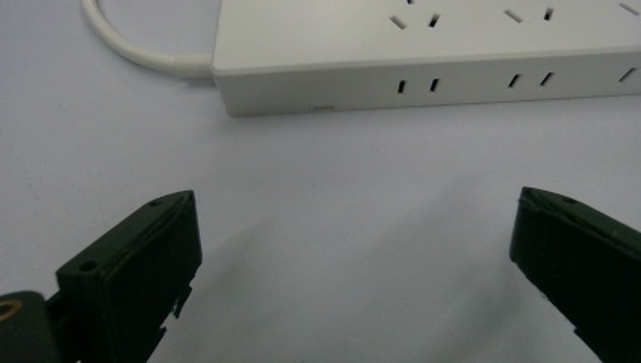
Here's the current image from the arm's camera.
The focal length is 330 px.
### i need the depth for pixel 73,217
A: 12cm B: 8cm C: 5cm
A: 12cm

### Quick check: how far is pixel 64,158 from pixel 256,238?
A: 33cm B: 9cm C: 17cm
B: 9cm

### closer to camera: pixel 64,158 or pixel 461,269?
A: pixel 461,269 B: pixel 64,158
A: pixel 461,269

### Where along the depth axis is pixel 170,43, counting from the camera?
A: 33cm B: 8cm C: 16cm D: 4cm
C: 16cm

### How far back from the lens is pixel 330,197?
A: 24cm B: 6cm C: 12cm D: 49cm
C: 12cm

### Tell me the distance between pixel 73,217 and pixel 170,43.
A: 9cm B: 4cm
A: 9cm

